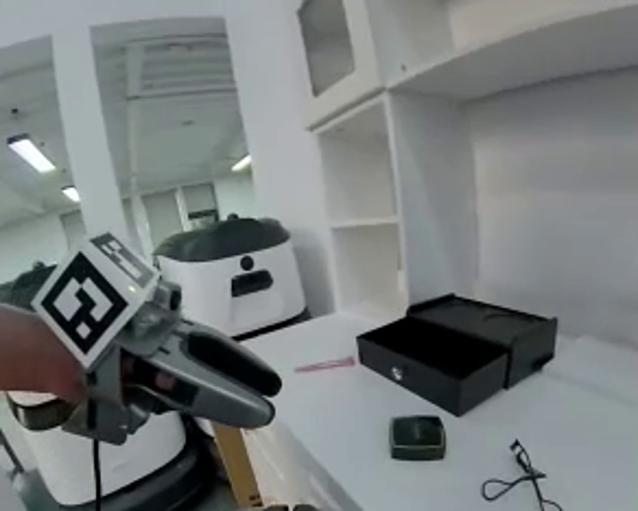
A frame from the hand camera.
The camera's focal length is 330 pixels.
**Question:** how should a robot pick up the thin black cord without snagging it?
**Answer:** grip it gently near the middle of the bundle and lift slowly so the loose ends don't catch.

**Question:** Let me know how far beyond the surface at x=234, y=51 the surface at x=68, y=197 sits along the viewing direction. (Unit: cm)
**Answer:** 202.8 centimeters.

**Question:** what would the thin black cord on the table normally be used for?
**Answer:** charging or connecting a device

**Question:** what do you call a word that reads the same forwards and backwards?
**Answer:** it's called a palindrome.

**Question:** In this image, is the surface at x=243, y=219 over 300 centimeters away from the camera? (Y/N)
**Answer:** N.

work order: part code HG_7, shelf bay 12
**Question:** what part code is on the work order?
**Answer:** the part code is HG_7.

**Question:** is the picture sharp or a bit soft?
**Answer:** it's a bit soft and low in detail, though the main objects are still easy to make out.

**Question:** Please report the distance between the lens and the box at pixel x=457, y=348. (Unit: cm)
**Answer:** 52.7 centimeters.

